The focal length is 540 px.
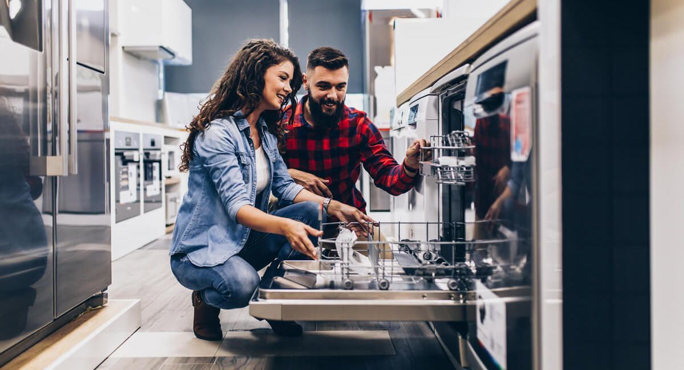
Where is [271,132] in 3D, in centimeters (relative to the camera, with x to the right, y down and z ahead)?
(-24, -18, 184)

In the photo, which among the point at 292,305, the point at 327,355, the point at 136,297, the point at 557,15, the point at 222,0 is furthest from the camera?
the point at 222,0

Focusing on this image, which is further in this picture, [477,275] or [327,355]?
[327,355]

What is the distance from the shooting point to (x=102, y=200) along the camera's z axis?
1.86 metres

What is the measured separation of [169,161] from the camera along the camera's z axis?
445cm

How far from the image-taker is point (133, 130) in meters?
3.51

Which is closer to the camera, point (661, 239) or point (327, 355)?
point (661, 239)

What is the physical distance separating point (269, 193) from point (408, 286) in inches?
31.1

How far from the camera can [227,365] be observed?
5.04 ft

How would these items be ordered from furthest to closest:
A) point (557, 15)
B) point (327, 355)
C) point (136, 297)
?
point (136, 297), point (327, 355), point (557, 15)

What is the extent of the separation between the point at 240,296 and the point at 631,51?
3.70 feet

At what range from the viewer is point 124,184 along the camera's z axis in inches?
133

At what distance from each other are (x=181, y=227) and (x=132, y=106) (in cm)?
347

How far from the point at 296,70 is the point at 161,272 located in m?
1.55

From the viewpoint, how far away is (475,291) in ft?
3.49

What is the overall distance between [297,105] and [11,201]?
110cm

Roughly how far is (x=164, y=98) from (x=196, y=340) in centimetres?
417

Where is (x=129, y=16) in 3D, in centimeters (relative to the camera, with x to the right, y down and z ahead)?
(-170, -135, 435)

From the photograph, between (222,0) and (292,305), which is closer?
(292,305)

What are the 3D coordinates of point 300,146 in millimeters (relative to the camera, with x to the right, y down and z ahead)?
(-168, -155, 2188)

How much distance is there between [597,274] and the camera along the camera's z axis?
85 cm

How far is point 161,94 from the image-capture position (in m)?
5.76

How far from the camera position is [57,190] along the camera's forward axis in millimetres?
1568
